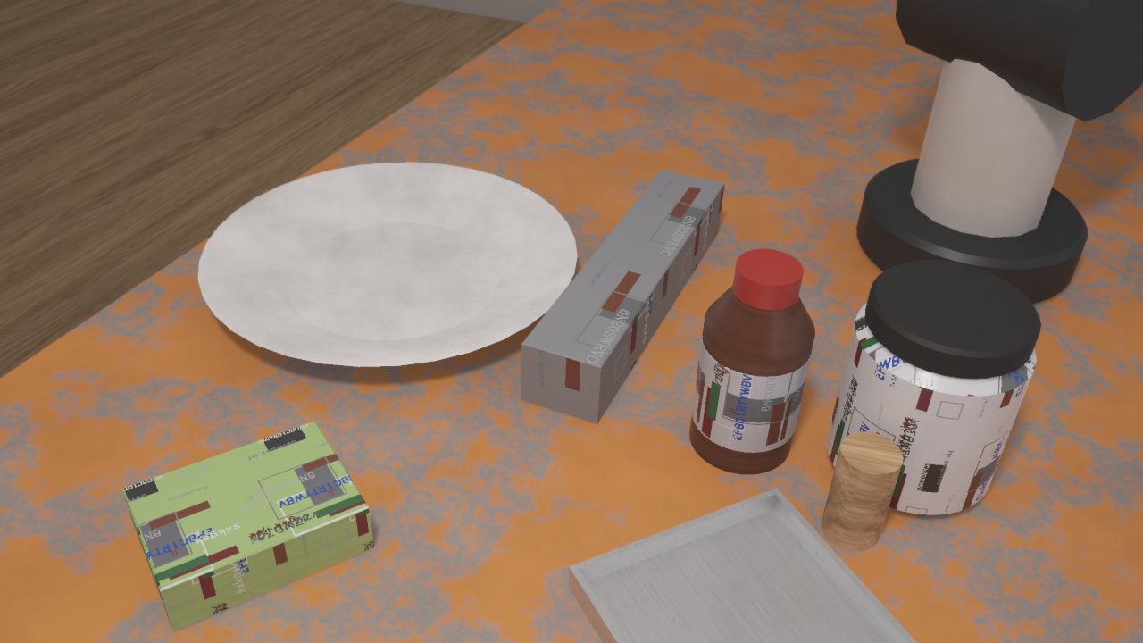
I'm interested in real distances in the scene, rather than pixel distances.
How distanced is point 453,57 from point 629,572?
9.865 ft

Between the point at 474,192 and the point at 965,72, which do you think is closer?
the point at 965,72

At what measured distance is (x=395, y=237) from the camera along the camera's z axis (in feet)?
2.157

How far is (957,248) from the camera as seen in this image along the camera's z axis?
0.608 m

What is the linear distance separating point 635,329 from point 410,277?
0.508ft

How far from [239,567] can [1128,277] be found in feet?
1.829

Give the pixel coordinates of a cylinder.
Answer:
[861, 490]

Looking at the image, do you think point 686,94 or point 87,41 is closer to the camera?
point 686,94

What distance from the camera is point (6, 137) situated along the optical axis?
2.741 meters

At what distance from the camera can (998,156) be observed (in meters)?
0.591

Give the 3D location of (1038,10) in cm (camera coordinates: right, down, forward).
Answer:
(23.7, -15.8, 52.2)

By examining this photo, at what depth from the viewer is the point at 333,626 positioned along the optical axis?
1.388ft

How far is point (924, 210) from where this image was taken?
63.9cm

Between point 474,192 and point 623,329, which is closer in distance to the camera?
point 623,329

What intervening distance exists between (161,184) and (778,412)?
2.402m

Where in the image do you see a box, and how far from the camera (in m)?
(247, 522), 0.432 m

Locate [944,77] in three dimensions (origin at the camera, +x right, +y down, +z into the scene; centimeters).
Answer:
(22.0, -14.4, 60.6)

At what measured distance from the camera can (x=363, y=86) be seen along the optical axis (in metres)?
3.076

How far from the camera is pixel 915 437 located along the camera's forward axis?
451 millimetres
